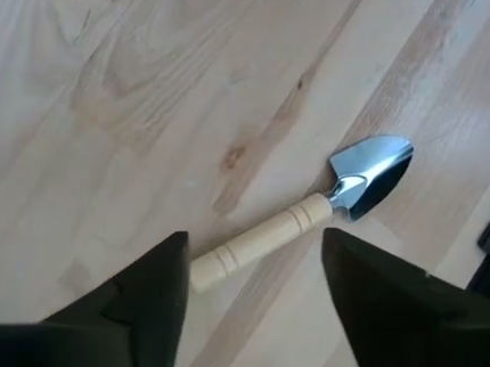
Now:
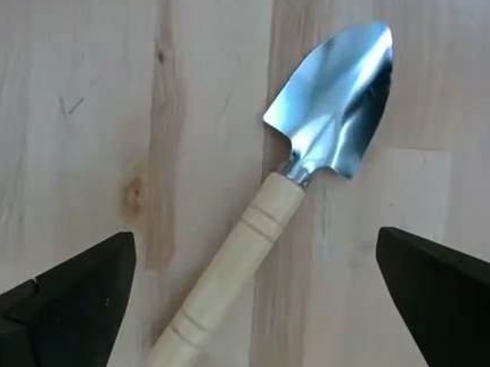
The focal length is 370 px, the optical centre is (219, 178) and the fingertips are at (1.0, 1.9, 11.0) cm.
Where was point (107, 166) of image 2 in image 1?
[230, 128]
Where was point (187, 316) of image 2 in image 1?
[231, 251]
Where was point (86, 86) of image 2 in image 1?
[252, 72]
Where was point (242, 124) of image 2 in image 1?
[316, 154]
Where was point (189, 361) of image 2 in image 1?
[218, 280]
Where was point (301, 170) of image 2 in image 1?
[335, 201]
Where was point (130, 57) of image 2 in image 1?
[284, 73]
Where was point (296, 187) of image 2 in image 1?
[331, 209]
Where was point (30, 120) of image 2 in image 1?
[209, 69]
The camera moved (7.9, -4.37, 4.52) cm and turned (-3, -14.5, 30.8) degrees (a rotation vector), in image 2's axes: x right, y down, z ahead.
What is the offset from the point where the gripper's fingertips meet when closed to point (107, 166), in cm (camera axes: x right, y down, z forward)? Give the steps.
Match in image 1: (230, 128)
Lens distortion: small
Corrected for the turn = (230, 128) rotated by (3, 14.5, -30.8) degrees = (288, 83)
Disparity in x = 288 - 107 = 181 px
Pixels from centre = 288 - 219 = 69 px
Depth = (focal length * move right - pixels from centre * move ahead) / disparity = (370 * 7.9 - 69 * 4.52) / 181 = (2923 - 311.88) / 181 = 2611.12 / 181 = 14.4 cm
Right of the camera = (x - centre x) * depth / focal length = (107 - 219) * 14.4 / 370 = -4.4 cm
Down from the camera = (y - centre y) * depth / focal length = (166 - 178) * 14.4 / 370 = -0.5 cm
Offset = (right, down, depth) - fingertips = (-4.4, -0.5, 14.4) - (1.0, 1.9, 11.0) = (-5.4, -2.4, 3.4) cm
Between the fingers? no
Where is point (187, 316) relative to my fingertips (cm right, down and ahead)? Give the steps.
Match in image 1: (231, 251)
Lens distortion: small
Corrected for the turn = (231, 251) rotated by (3, 14.5, -30.8) degrees = (355, 193)
Disparity in x = 355 - 187 = 168 px
Pixels from centre = 355 - 219 = 136 px
Depth = (focal length * move right - pixels from centre * move ahead) / disparity = (370 * 7.9 - 136 * 4.52) / 168 = (2923 - 614.72) / 168 = 2308.28 / 168 = 13.7 cm
Right of the camera = (x - centre x) * depth / focal length = (187 - 219) * 13.7 / 370 = -1.2 cm
Down from the camera = (y - centre y) * depth / focal length = (316 - 178) * 13.7 / 370 = 5.1 cm
Offset = (right, down, depth) - fingertips = (-1.2, 5.1, 13.7) - (1.0, 1.9, 11.0) = (-2.2, 3.2, 2.7) cm
Between the fingers? no
